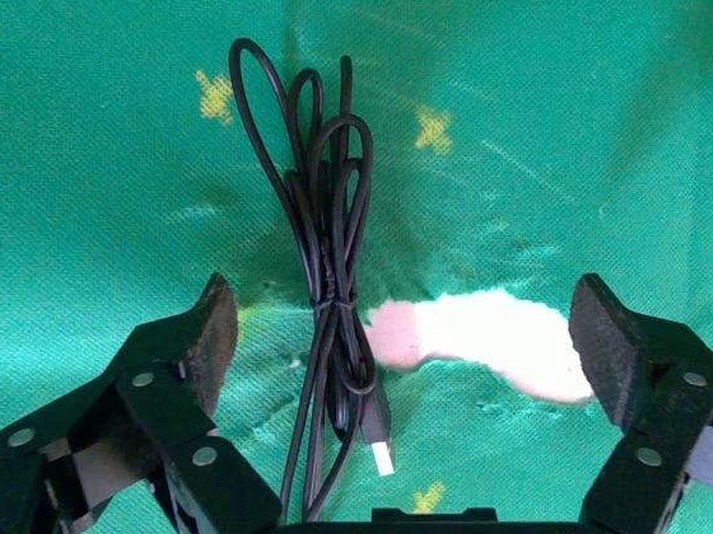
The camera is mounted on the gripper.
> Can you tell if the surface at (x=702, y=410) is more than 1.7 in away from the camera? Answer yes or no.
yes
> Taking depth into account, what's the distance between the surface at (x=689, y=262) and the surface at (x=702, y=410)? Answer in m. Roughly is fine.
0.13 m
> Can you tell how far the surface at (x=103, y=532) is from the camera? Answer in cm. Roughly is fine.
18 cm
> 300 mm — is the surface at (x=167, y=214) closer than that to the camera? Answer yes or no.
yes
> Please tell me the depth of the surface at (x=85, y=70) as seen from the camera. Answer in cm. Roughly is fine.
16 cm
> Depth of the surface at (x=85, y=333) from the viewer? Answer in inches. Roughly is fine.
7 in
